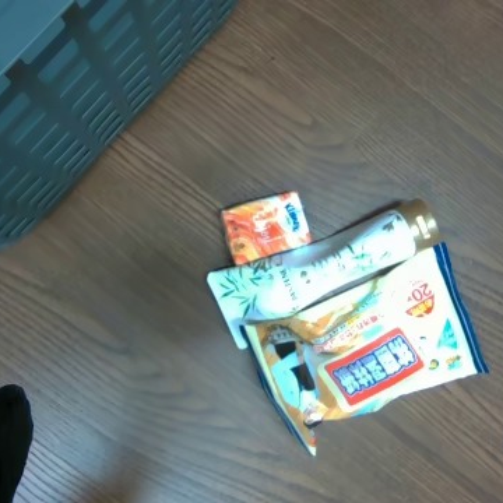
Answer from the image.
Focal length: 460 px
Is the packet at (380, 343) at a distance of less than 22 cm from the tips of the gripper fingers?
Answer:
no
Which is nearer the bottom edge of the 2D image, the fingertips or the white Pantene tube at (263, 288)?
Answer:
the fingertips
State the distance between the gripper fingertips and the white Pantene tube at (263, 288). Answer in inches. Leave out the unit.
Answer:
12.4
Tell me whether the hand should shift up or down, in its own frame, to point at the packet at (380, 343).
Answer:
down
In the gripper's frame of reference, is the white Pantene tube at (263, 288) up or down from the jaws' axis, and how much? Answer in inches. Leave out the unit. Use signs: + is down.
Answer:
5.4
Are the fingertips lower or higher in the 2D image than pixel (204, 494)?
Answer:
higher
